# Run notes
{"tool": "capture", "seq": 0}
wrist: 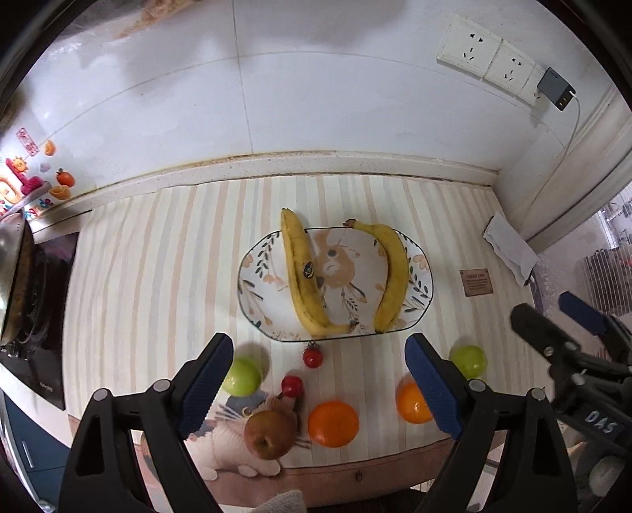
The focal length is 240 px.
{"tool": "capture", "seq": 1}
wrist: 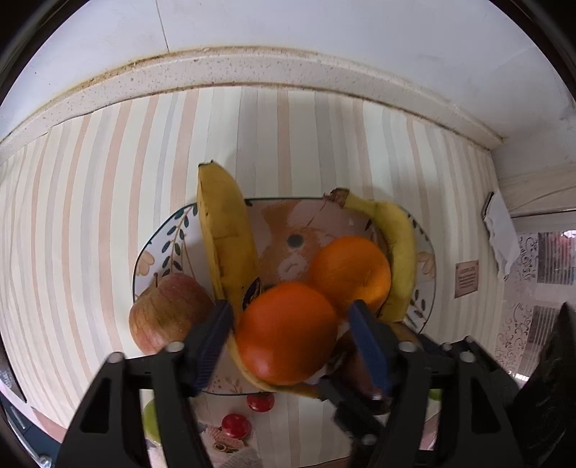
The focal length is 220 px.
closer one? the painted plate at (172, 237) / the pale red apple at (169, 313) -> The pale red apple.
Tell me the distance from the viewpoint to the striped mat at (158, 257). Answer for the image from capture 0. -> About 13.7 inches.
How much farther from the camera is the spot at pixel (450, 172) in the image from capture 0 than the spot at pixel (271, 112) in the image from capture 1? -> 9.7 inches.
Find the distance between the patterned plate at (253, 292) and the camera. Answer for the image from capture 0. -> About 12.8 inches.
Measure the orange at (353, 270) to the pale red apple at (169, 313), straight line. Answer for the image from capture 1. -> About 4.6 inches.
